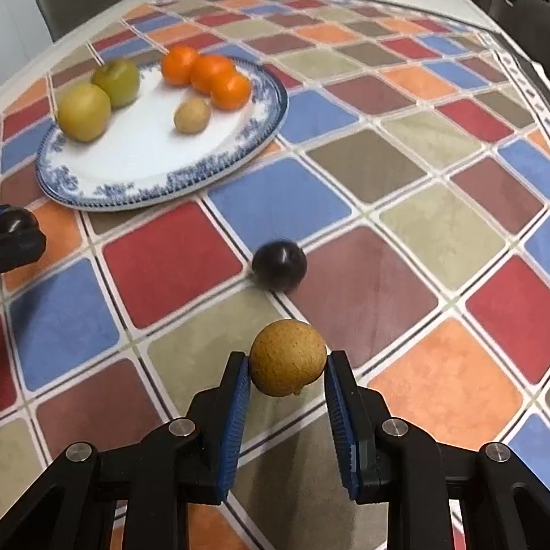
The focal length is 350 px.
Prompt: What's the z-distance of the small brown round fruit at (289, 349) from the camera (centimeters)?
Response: 10.9 centimeters

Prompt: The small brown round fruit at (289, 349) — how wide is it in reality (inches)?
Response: 1.0 inches

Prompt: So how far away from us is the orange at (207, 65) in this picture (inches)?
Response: 10.2 inches

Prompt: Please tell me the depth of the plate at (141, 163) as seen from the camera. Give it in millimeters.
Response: 231 millimeters

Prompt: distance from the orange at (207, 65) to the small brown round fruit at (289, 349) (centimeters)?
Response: 25.9 centimeters

